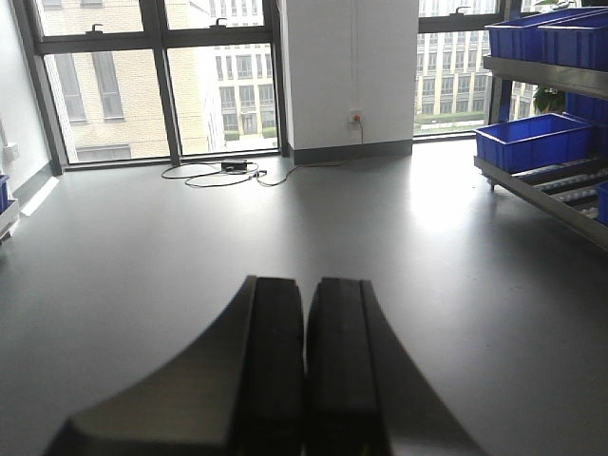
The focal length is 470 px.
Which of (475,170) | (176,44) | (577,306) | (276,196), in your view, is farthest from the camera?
(176,44)

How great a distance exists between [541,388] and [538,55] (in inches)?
53.48

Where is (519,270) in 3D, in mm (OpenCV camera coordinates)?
(878, 244, 1843)

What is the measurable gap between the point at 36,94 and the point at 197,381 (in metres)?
3.574

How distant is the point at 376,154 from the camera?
3.320 m

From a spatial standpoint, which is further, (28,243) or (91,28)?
(91,28)

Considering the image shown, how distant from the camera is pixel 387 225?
2.270m

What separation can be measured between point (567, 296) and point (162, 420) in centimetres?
189.2

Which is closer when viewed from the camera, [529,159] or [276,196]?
[529,159]

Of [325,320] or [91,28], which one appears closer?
[325,320]

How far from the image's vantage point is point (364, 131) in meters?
3.248

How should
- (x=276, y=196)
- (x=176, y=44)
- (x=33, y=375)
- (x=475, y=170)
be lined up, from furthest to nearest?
1. (x=176, y=44)
2. (x=475, y=170)
3. (x=276, y=196)
4. (x=33, y=375)

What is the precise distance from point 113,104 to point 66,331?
209.9cm

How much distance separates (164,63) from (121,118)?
0.510 metres

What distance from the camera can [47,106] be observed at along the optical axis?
10.394ft

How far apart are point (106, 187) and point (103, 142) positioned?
55.6 centimetres

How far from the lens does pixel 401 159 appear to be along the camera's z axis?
3.250 meters

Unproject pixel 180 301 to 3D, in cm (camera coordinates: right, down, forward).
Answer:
(-41.9, 35.0, 175.4)

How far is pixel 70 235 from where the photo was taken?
2.359 meters

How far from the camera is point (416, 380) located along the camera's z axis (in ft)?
0.285

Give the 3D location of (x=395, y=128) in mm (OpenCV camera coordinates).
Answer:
(711, -550, 3275)

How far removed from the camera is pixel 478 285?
1756 mm

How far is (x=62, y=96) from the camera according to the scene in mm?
3252
